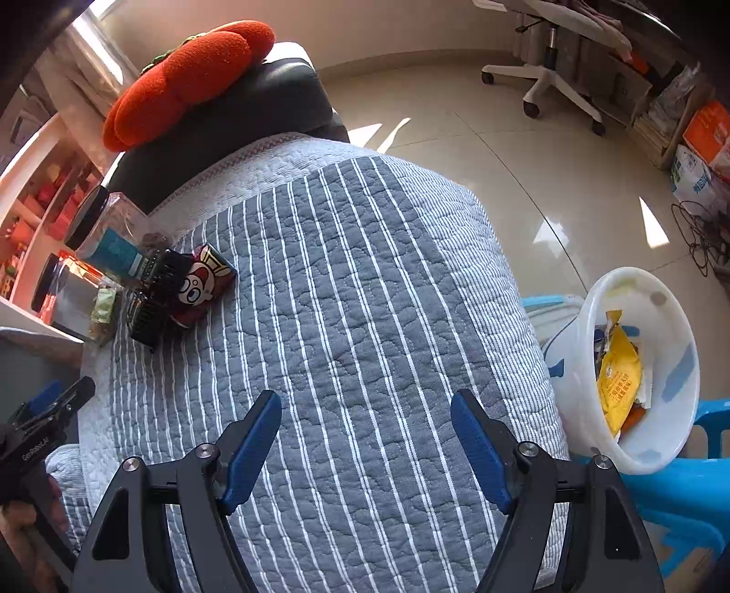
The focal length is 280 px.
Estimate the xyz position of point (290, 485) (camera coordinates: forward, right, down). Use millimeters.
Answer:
(205, -65, 141)

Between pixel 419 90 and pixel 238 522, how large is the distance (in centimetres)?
134.2

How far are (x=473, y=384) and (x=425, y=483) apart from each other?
0.286 ft

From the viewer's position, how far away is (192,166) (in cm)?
37.1

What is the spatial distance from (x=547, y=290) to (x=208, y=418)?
61.4 centimetres

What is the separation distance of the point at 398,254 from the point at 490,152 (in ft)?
2.18

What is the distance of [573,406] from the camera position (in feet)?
0.58

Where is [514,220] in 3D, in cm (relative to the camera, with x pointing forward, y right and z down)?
(56.2, 34.7, -23.6)

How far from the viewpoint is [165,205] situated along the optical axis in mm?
379

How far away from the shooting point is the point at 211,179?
1.206 ft

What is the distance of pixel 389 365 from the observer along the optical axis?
228 millimetres

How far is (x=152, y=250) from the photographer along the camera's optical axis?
0.31 meters

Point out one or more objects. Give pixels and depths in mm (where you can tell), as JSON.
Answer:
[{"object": "blue plastic stool", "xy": [675, 501]}, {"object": "can", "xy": [200, 287], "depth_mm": 253}, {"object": "yellow wrapper", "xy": [617, 378]}, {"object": "tray", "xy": [154, 297], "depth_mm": 225}, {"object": "white bin", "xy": [639, 365]}]

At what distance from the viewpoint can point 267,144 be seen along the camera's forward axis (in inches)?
14.60

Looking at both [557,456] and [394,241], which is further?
[394,241]

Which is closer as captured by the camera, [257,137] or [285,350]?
[285,350]

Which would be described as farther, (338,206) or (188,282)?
(338,206)

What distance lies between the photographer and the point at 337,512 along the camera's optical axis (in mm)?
191
